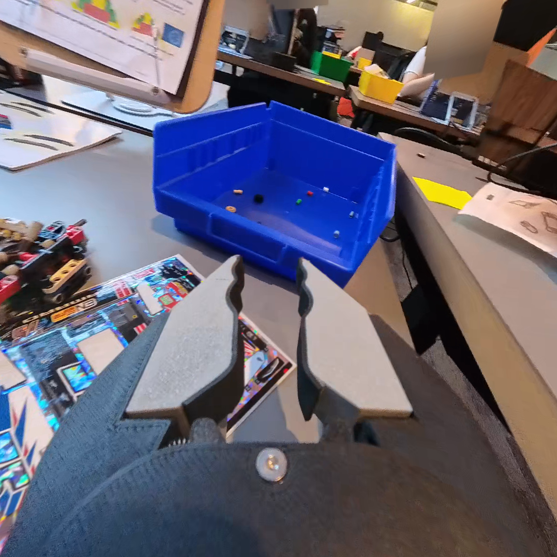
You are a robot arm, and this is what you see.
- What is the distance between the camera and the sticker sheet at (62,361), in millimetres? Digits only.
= 161
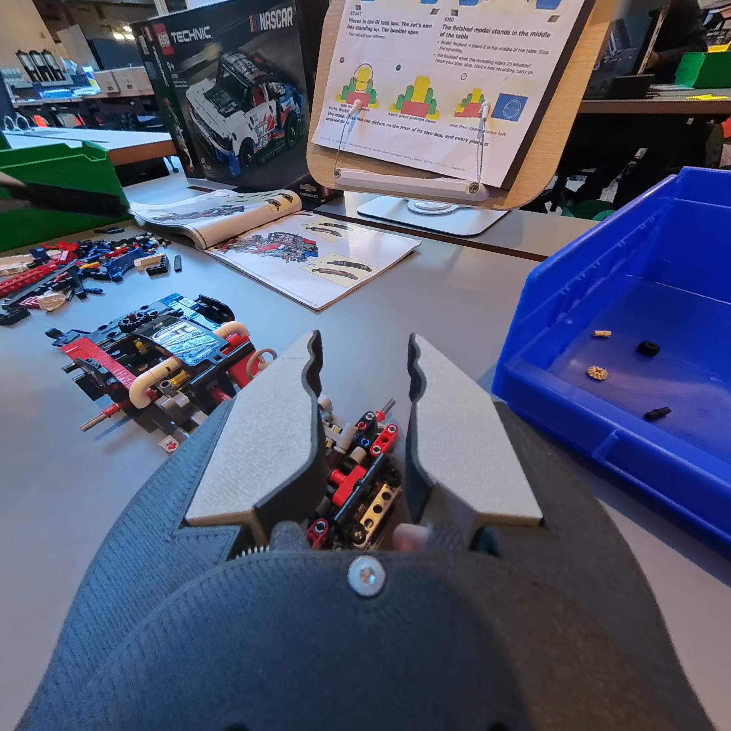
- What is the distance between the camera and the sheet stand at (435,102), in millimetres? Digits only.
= 372
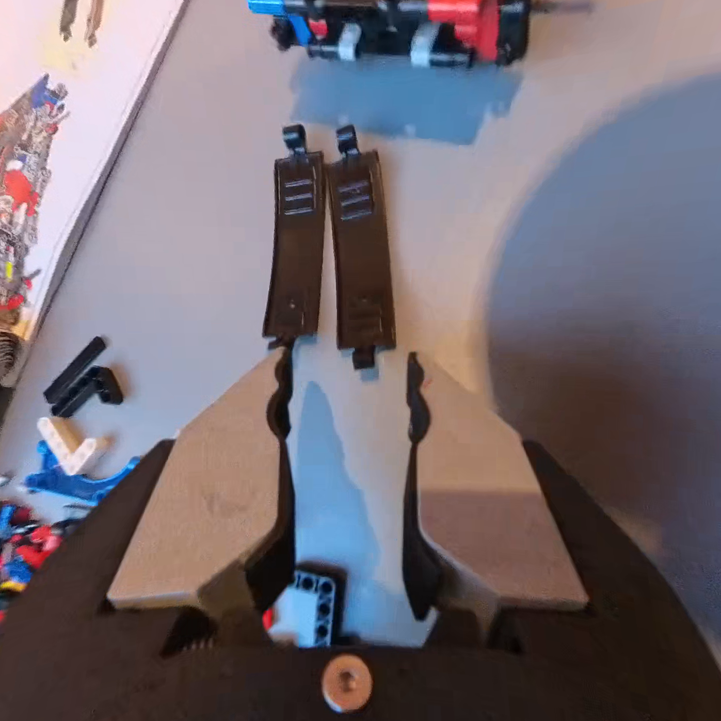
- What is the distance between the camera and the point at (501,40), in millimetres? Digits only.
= 156
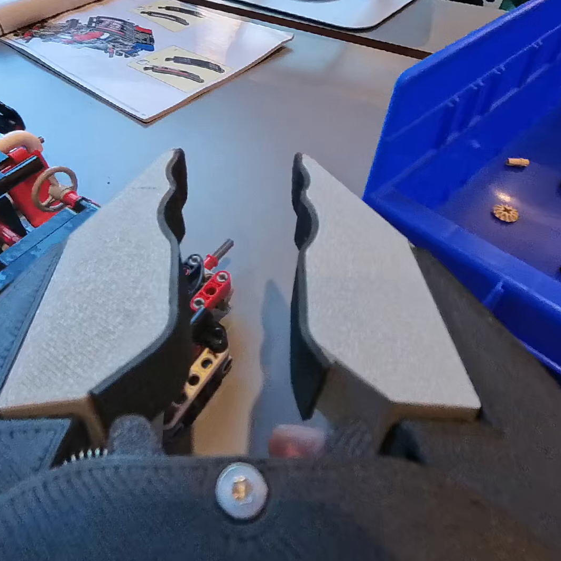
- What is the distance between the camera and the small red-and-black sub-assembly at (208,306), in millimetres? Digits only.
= 181
